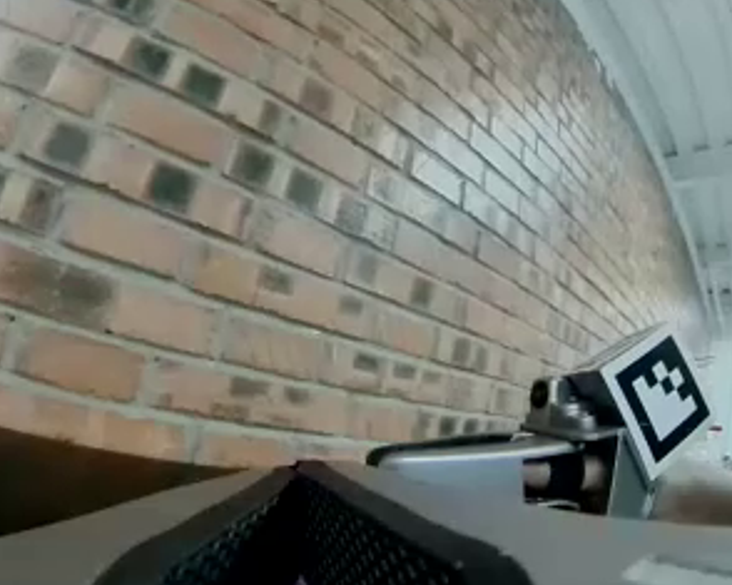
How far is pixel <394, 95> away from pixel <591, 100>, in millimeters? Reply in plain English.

The 3D distance between pixel <394, 95> and pixel <591, 100> comes to 976 millimeters.

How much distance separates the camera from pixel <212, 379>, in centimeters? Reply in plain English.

From the lens, pixel <212, 379> is about 35.2 centimeters away.

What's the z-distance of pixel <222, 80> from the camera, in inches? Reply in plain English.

The range from the camera to pixel <222, 80> is 13.8 inches.

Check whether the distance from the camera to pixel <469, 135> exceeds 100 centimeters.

No.

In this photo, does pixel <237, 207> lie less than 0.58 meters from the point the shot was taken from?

Yes.

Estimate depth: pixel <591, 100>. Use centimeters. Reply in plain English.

Looking through the camera, pixel <591, 100> is about 109.6 centimeters away.

